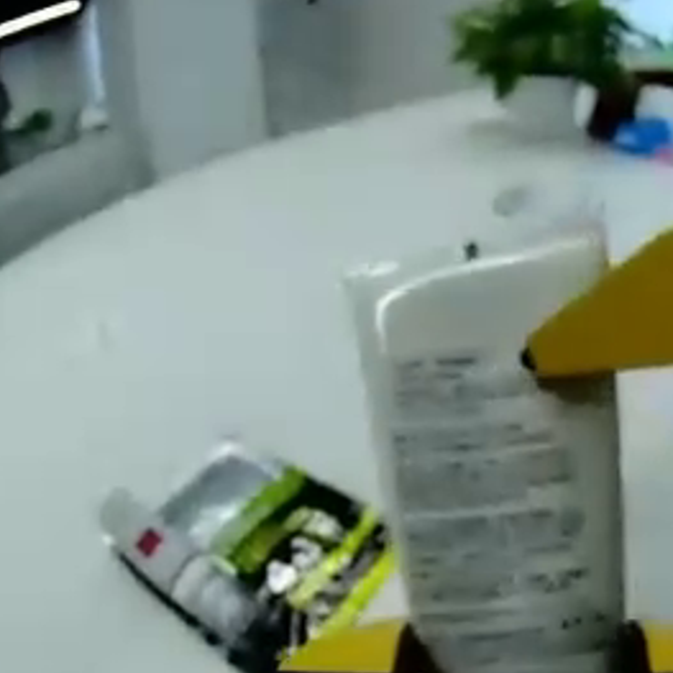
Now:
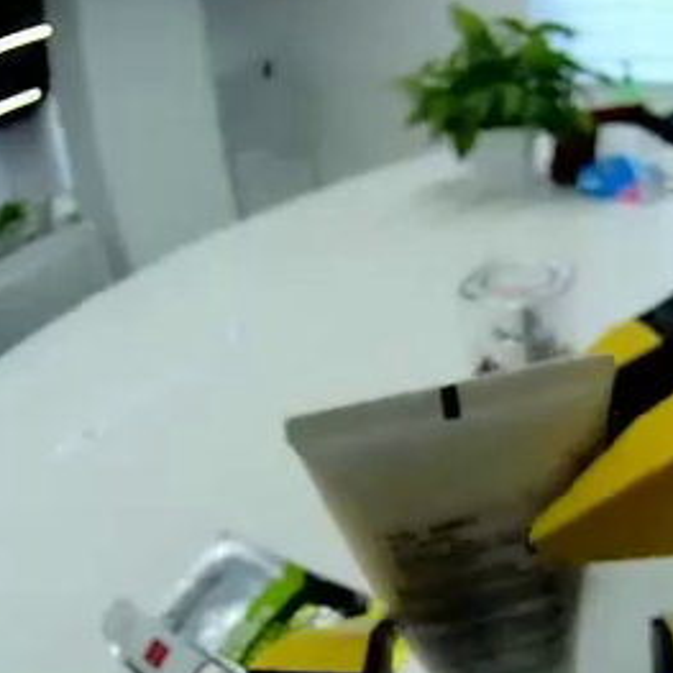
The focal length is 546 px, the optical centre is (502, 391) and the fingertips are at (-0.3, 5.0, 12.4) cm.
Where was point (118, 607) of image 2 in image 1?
[115, 498]
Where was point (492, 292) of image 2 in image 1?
[523, 211]
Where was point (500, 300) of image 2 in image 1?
[530, 218]
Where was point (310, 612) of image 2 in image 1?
[305, 516]
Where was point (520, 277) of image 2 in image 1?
[551, 206]
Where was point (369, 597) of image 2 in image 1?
[365, 505]
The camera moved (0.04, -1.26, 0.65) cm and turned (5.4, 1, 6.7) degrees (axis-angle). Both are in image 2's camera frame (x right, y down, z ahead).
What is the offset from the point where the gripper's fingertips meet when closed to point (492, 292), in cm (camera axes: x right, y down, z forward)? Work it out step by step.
Match in image 1: (523, 211)
Lens distortion: too large to triangulate
Estimated depth ≈ 18.9 cm
Right of the camera = (x - centre x) · depth / focal length = (492 - 502) · 18.9 / 546 = -0.3 cm
Down from the camera = (y - centre y) · depth / focal length = (292 - 391) · 18.9 / 546 = -3.4 cm
From the fingertips = (right, down, depth) - fingertips = (-0.3, -3.4, 18.9) - (-0.3, 5.0, 12.4) = (0.0, -8.4, 6.5) cm
Between the fingers? no
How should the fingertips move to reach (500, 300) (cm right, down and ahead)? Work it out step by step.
Match in image 1: (530, 218)
Lens distortion: too large to triangulate
Estimated depth ≈ 18.5 cm
Right of the camera = (x - centre x) · depth / focal length = (500 - 502) · 18.5 / 546 = -0.1 cm
Down from the camera = (y - centre y) · depth / focal length = (300 - 391) · 18.5 / 546 = -3.1 cm
From the fingertips = (right, down, depth) - fingertips = (-0.1, -3.1, 18.5) - (-0.3, 5.0, 12.4) = (0.2, -8.1, 6.1) cm
Between the fingers? no
